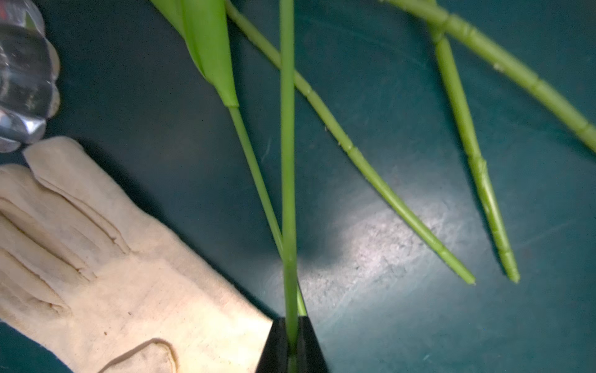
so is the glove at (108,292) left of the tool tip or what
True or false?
true

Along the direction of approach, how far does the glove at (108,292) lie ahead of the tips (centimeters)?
roughly 3.4 cm

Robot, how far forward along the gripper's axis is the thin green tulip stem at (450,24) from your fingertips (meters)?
roughly 0.060 m

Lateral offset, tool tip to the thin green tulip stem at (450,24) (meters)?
0.073 m to the right

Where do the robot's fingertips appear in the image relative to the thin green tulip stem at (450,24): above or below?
below

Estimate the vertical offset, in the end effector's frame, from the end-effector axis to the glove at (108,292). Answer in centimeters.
2.4 cm down

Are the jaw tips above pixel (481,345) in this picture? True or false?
true

